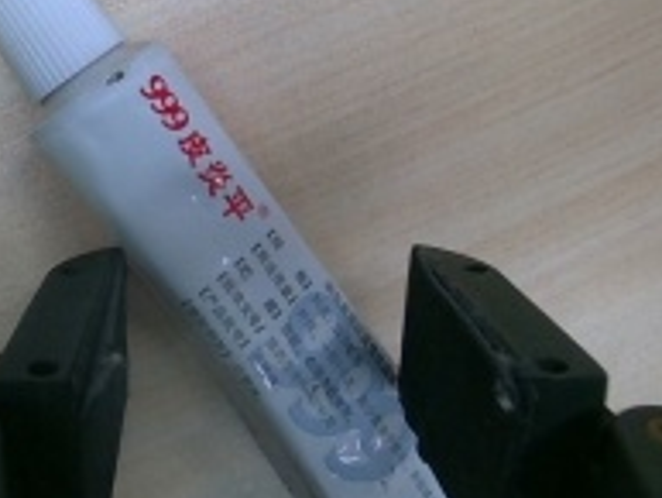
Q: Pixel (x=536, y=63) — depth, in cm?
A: That's 13.1 cm.
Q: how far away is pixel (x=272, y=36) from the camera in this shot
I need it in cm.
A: Its depth is about 11.5 cm.
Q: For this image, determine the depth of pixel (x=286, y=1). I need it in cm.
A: 11.5 cm or so.
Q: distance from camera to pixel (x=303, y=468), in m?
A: I'd estimate 0.107 m.
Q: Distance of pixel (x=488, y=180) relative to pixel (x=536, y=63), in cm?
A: I get 2.1 cm.
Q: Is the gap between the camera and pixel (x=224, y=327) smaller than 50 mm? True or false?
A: false
